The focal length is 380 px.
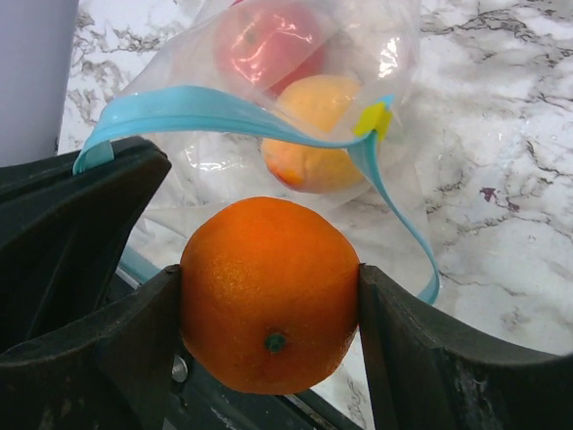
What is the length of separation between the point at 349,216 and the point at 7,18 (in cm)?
49.4

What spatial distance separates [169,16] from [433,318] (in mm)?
407

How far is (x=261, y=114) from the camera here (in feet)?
0.382

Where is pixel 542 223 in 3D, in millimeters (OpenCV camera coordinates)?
(155, 5, 228)

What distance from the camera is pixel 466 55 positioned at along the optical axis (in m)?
0.245

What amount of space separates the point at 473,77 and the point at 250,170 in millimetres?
190

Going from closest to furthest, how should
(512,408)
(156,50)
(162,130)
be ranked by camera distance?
(512,408) → (162,130) → (156,50)

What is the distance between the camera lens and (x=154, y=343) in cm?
10.1

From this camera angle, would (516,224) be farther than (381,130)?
Yes

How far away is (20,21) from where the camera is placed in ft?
1.598

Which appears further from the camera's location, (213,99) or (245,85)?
(245,85)

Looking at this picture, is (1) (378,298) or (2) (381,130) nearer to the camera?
(1) (378,298)

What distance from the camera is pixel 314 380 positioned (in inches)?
5.02

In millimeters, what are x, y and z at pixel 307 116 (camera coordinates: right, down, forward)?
(12, -58, 228)

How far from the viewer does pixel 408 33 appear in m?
0.264

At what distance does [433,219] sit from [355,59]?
131 millimetres

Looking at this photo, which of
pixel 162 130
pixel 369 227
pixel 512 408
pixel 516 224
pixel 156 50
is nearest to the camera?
pixel 512 408

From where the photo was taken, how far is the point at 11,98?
1.681 ft

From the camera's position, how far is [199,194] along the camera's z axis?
1.261 feet

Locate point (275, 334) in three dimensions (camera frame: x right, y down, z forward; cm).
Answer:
(-0.3, 3.7, 11.8)

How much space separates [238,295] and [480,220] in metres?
0.193

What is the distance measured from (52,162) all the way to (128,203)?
0.026 meters

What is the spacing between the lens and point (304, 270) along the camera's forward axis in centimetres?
12.2
